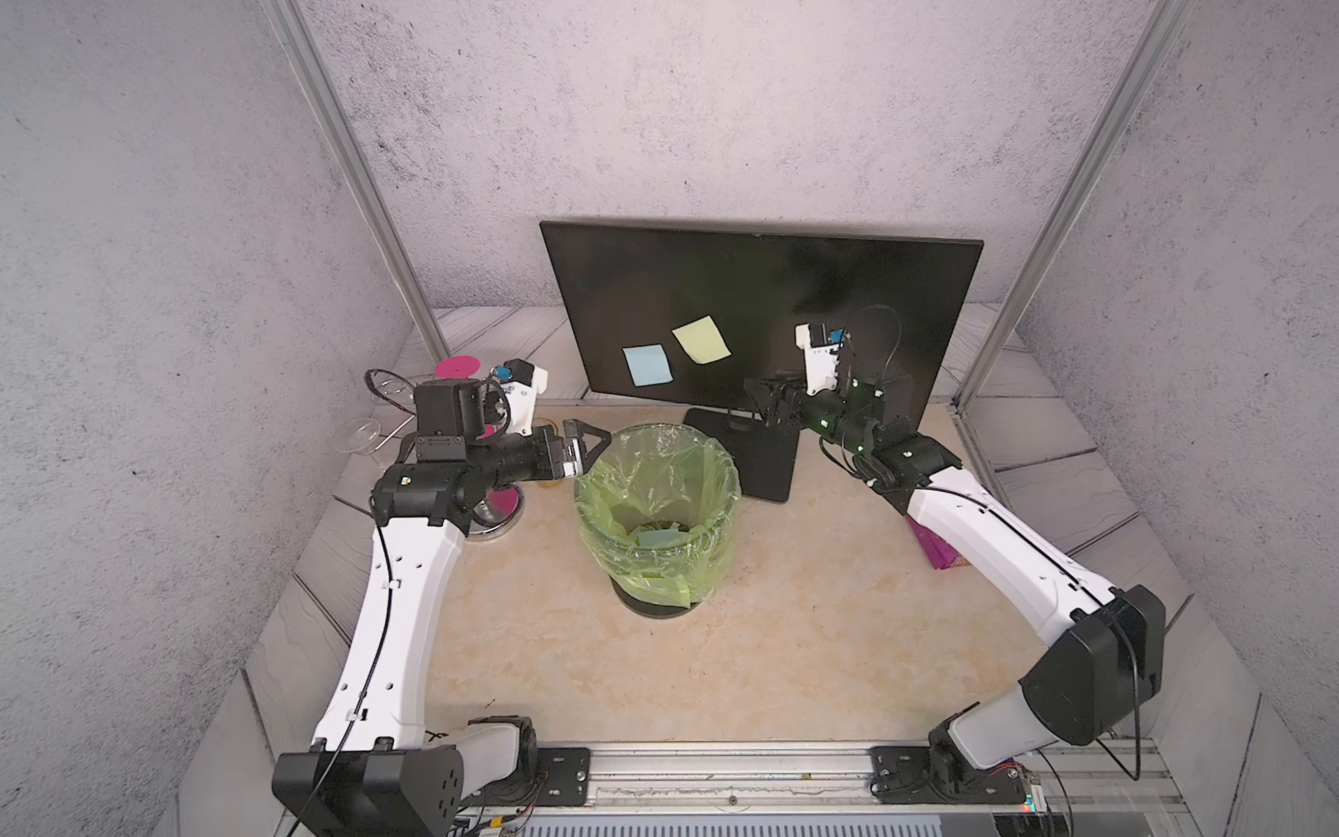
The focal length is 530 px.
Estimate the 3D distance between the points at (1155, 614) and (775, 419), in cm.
41.1
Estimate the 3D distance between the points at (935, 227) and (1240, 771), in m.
0.879
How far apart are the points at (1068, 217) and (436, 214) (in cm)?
109.9
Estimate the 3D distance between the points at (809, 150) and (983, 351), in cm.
59.7
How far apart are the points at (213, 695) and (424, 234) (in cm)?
76.1
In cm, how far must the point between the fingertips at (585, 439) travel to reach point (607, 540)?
13.9
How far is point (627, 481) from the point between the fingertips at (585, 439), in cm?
14.7
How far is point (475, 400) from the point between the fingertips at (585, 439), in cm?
18.5
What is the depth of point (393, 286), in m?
0.989
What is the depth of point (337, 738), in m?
0.379
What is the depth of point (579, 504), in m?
0.739
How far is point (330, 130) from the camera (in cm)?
80.1
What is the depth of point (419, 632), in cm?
42.5
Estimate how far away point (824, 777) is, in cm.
75.6
